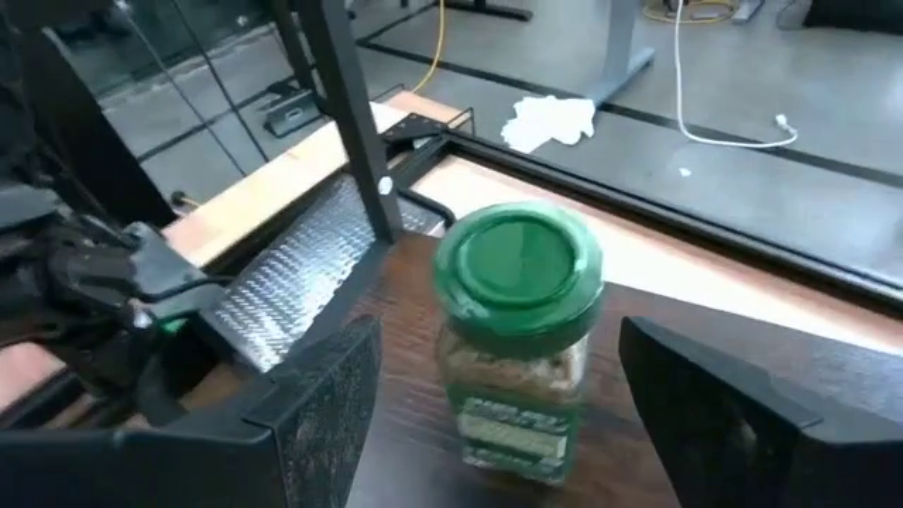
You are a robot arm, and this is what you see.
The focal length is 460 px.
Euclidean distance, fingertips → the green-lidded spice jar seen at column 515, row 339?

0.3 cm

